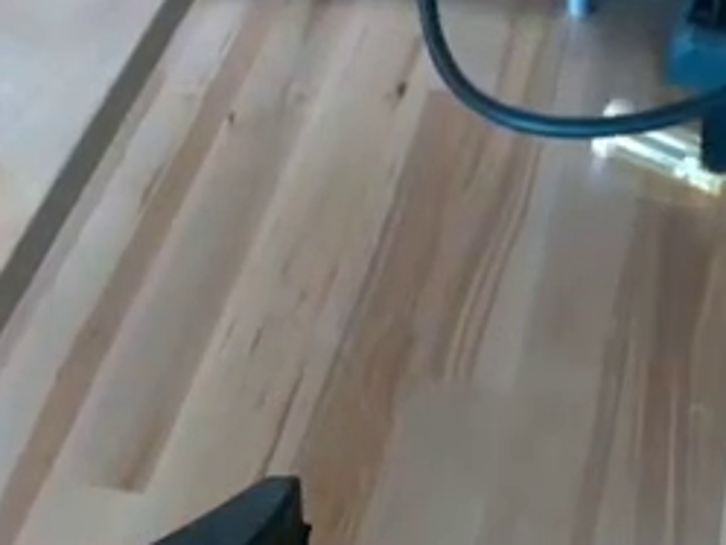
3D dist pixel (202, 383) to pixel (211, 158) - 0.134 m
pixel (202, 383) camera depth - 0.407 m
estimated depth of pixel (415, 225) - 0.441 m
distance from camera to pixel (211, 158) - 0.492 m
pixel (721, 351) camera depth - 0.371 m
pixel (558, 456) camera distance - 0.355 m
